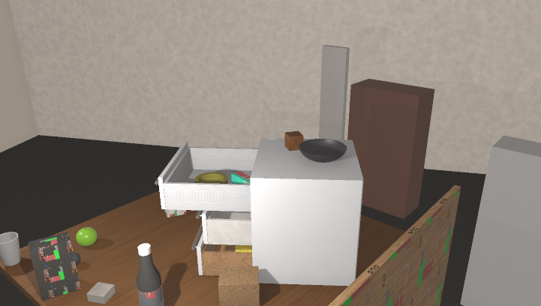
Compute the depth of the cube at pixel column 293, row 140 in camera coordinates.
The depth of the cube at pixel column 293, row 140 is 1.36 meters.

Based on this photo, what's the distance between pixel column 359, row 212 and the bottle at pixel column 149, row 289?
The bottle at pixel column 149, row 289 lies at a distance from pixel column 359, row 212 of about 0.58 meters.

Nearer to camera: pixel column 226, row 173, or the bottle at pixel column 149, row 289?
Between the bottle at pixel column 149, row 289 and pixel column 226, row 173, the nearer to the camera turns out to be the bottle at pixel column 149, row 289.

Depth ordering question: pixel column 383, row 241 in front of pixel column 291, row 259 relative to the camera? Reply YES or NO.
NO

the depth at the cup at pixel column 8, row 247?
In this image, the depth of the cup at pixel column 8, row 247 is roughly 1.39 meters.

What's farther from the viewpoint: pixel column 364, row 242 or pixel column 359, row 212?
In terms of distance to the camera, between pixel column 364, row 242 and pixel column 359, row 212 the larger belongs to pixel column 364, row 242.

